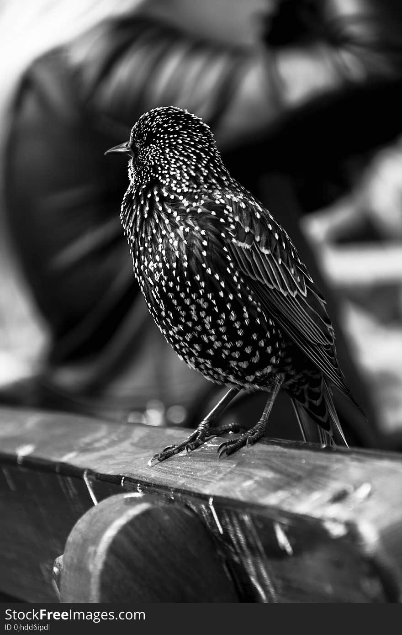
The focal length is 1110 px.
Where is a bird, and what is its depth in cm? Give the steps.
Position in the image: (224, 281)
Edge pixels: (143, 116), (305, 439)
Size in pixels = sqrt((305 - 143)^2 + (439 - 116)^2) = 361 px
True size ≈ 16.5 cm
Distance from the camera = focal length * true size / size in pixels = 1110 * 16.5 / 361 = 50.7 cm
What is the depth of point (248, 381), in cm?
53.3
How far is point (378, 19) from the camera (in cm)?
70.8
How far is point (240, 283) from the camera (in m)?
0.50
